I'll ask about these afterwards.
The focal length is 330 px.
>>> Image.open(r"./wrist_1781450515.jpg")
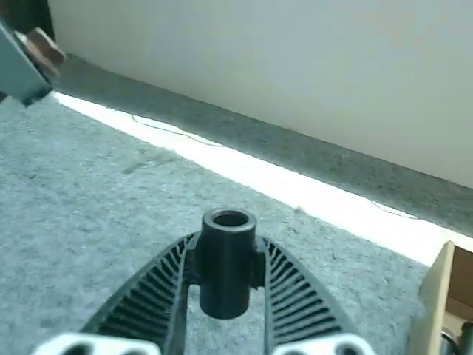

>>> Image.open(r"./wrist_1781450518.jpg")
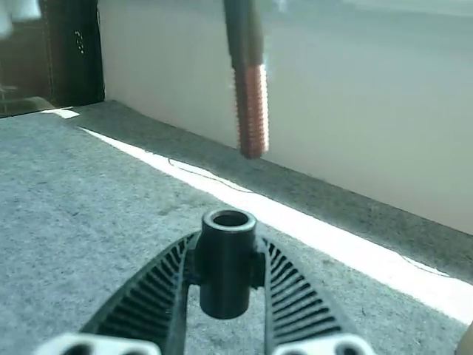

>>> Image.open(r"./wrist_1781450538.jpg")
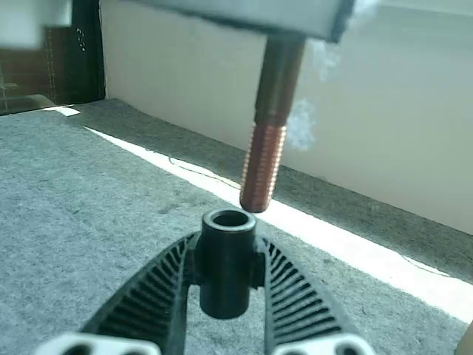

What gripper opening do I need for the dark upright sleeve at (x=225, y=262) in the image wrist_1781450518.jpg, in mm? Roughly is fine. Approx. 21 millimetres.
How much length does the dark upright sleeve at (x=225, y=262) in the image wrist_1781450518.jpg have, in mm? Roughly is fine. Approx. 39 millimetres.
